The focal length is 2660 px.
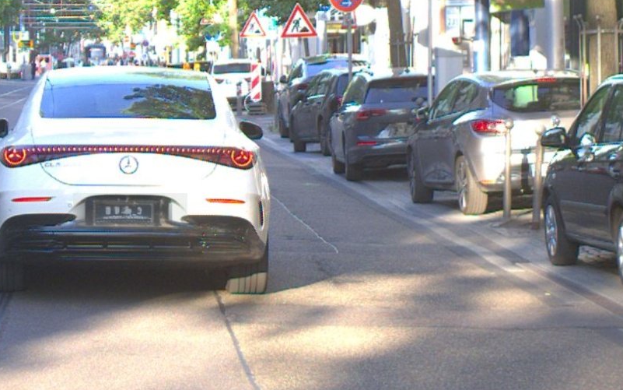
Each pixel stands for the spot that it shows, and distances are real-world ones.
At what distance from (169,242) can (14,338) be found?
5.49 feet

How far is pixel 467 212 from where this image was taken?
94.0 feet

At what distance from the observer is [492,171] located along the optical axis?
87.7 ft

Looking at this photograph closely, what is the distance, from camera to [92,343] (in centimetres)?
1420

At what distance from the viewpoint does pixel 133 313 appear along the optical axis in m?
15.9

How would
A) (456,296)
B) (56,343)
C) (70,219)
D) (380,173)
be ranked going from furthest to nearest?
(380,173) > (456,296) > (70,219) > (56,343)

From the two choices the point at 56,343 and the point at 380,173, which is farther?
the point at 380,173

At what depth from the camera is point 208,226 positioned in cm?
1596

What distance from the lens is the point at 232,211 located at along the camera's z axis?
52.4 ft

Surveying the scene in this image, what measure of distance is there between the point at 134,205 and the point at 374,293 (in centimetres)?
242

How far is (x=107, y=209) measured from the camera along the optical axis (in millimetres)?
15882

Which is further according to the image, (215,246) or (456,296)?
(456,296)

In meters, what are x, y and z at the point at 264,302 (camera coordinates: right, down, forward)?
(-0.29, 0.67, 16.83)

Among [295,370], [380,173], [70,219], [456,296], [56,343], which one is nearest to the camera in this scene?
[295,370]

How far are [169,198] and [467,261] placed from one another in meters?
5.71

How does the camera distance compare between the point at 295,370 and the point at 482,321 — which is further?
the point at 482,321

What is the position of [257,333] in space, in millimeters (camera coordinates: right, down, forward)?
(-309, 774, 15064)

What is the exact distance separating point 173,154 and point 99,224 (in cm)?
63

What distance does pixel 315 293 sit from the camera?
17.7m

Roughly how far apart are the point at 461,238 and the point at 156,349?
10287mm

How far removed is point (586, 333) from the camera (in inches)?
619

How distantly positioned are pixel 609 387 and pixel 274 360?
5.66ft

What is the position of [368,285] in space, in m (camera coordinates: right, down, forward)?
(0.39, 0.62, 18.40)
